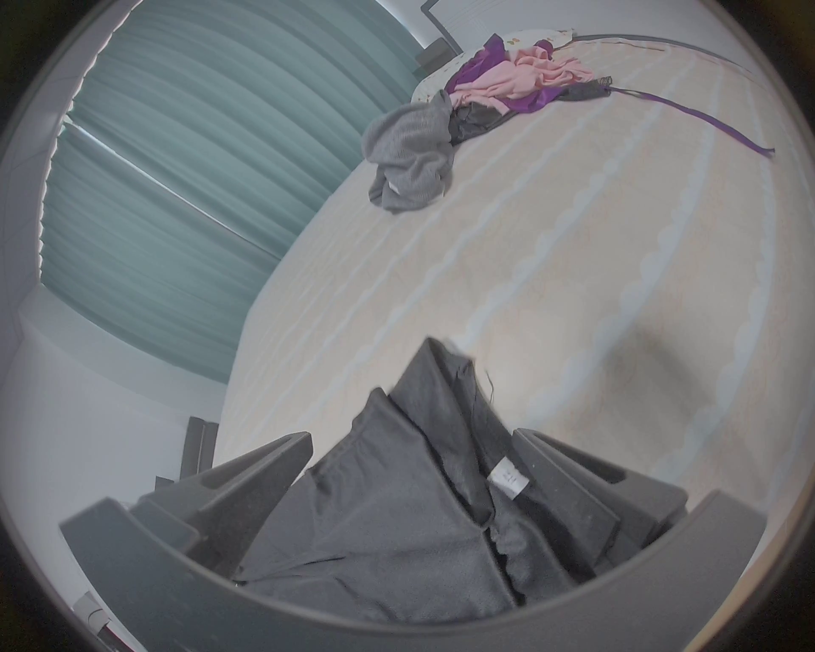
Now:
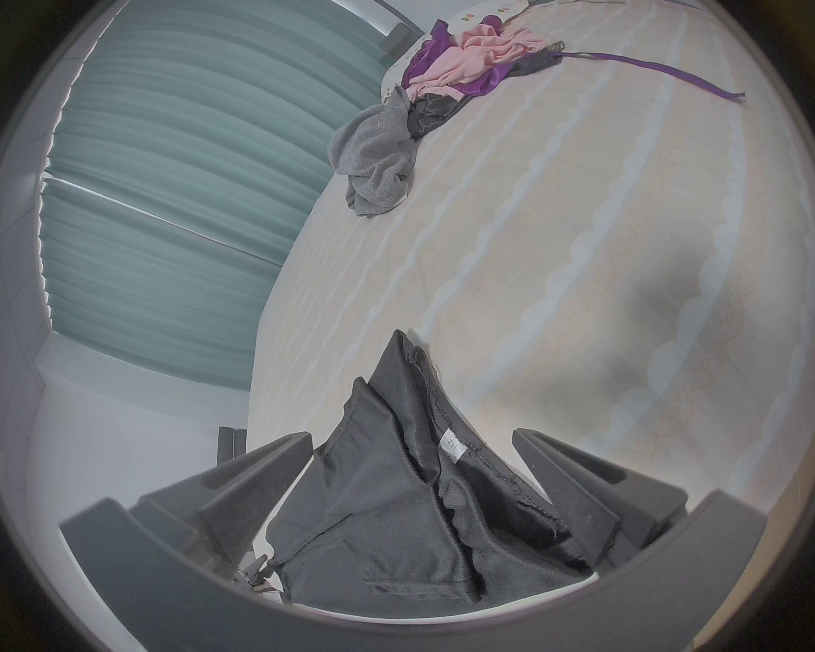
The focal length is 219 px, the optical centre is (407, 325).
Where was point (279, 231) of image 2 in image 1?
[283, 223]
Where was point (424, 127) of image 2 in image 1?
[464, 134]
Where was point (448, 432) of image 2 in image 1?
[504, 463]
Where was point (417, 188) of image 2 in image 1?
[456, 188]
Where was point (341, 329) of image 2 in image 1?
[351, 328]
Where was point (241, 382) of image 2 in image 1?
[219, 373]
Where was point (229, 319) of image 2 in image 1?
[217, 306]
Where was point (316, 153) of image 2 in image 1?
[333, 150]
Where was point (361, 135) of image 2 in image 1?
[403, 126]
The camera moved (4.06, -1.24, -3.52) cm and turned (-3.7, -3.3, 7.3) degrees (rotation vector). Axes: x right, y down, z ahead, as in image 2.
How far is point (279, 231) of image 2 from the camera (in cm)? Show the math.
In image 1: (283, 223)
Lens distortion: too large to triangulate
Depth ≈ 133.0 cm
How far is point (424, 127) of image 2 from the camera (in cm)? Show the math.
In image 1: (464, 134)
Lens distortion: too large to triangulate
Depth ≈ 30.9 cm
